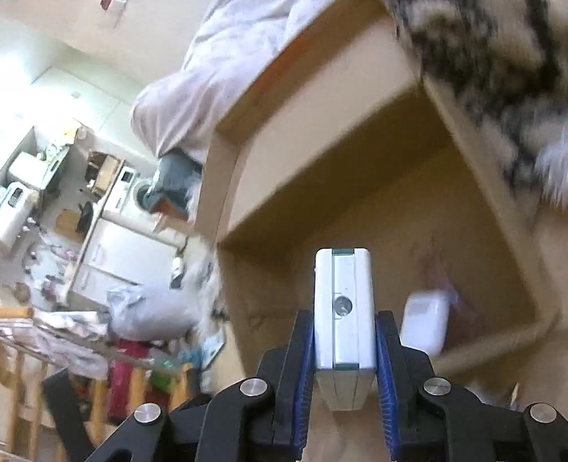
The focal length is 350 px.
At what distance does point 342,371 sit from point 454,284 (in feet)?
0.71

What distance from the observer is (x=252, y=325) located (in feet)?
1.21

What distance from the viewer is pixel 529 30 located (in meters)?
0.20

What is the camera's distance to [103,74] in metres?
2.98

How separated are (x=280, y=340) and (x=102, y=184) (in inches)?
121.87

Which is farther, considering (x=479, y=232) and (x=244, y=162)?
(x=244, y=162)

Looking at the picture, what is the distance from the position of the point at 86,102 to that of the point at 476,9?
3.73 m

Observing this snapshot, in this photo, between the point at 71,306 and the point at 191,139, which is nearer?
the point at 191,139

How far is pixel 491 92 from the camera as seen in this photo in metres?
0.25

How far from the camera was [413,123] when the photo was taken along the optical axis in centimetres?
24.8

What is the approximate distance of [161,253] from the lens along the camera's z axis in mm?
2906

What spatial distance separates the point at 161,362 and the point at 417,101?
6.590 ft

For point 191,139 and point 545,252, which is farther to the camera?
point 191,139

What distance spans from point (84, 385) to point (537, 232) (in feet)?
8.16

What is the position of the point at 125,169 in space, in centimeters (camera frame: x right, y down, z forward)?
(-154.2, -57.1, 306.6)

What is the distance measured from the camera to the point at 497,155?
243 millimetres

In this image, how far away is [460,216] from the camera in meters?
0.27

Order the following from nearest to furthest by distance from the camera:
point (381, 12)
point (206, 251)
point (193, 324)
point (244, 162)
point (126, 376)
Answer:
point (381, 12) → point (244, 162) → point (206, 251) → point (126, 376) → point (193, 324)

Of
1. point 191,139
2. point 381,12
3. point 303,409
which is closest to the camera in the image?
point 303,409

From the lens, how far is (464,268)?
0.26m

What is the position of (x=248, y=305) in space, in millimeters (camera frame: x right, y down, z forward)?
(-40, 81, 377)

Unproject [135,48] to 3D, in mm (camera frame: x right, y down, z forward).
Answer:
(-855, -974, 1600)

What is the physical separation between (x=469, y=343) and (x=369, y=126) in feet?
0.63
